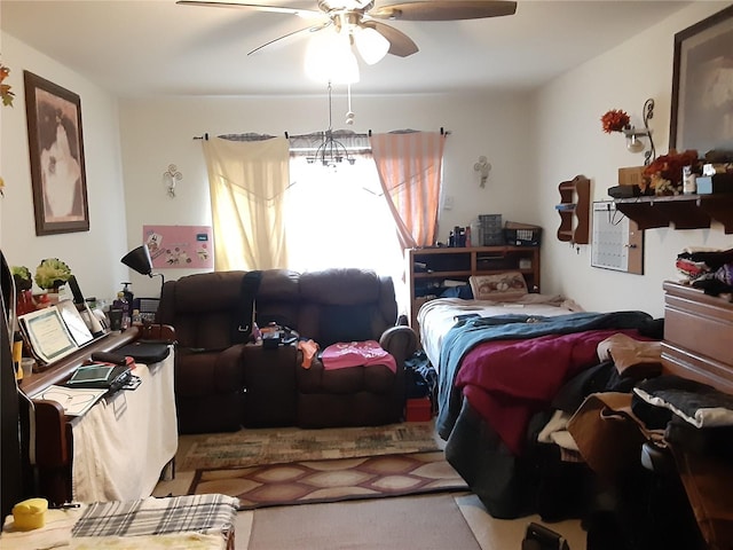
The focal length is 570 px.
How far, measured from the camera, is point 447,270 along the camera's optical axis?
15.2ft

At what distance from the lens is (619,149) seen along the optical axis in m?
3.41

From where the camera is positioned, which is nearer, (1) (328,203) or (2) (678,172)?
(2) (678,172)

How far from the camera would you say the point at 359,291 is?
13.7ft

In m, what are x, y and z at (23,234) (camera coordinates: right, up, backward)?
(-1.78, 0.21, -2.97)

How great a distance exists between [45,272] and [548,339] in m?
2.36

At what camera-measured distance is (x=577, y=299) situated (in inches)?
159

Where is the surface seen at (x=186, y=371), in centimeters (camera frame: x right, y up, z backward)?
(-114, -61, -363)

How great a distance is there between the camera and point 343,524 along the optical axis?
2.61m

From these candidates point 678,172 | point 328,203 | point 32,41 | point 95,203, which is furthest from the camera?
point 328,203

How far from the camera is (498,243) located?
4656 millimetres

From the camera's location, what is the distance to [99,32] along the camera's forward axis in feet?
9.50

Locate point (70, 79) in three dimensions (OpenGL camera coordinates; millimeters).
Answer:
(-1860, 1227, -3596)

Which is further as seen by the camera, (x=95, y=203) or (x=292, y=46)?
(x=95, y=203)

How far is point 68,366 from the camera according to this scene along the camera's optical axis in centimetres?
226

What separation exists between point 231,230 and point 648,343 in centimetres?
319

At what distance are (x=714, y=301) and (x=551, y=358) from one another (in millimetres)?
822

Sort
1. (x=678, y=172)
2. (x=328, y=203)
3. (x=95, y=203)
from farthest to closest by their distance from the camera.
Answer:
(x=328, y=203) → (x=95, y=203) → (x=678, y=172)

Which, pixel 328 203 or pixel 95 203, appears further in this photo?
pixel 328 203

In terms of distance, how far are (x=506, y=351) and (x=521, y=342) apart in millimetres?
155

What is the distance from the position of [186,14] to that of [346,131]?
82.1 inches

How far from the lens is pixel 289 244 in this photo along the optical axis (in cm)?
464

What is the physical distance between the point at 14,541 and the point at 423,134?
389 centimetres
